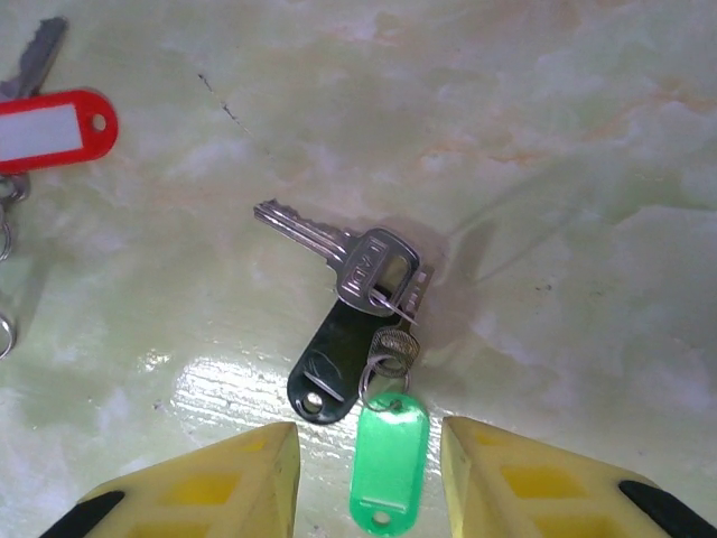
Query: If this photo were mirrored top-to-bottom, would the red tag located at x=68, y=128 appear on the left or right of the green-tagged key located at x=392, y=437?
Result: Left.
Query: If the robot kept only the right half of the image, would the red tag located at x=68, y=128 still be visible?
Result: No.
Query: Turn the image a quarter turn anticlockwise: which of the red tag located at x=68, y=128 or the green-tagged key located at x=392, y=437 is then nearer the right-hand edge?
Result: The green-tagged key.
